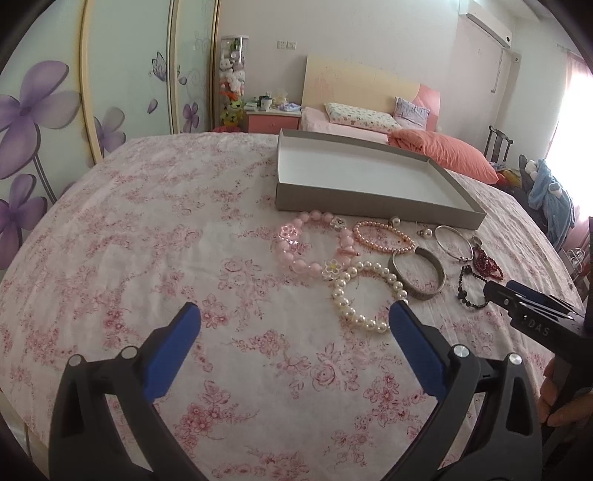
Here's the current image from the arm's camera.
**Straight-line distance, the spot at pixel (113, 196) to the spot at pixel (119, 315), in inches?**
I'd say 8.0 in.

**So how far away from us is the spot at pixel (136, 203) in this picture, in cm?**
The depth is 23.8 cm.

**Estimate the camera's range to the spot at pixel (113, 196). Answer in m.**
I'd estimate 0.245 m.

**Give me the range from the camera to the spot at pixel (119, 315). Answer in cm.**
13.6 cm, roughly.

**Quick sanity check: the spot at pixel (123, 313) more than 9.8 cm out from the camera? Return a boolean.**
True

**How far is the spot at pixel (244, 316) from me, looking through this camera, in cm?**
About 15.9 cm from the camera.

